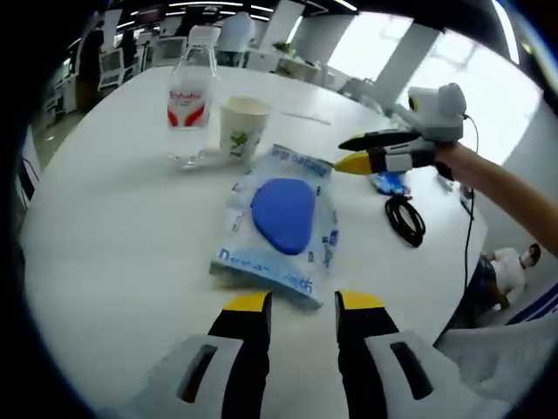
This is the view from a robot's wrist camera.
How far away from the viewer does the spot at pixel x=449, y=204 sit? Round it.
about 0.57 m
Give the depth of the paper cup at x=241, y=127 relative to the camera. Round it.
about 0.20 m
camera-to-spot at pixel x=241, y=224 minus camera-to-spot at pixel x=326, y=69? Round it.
about -0.90 m
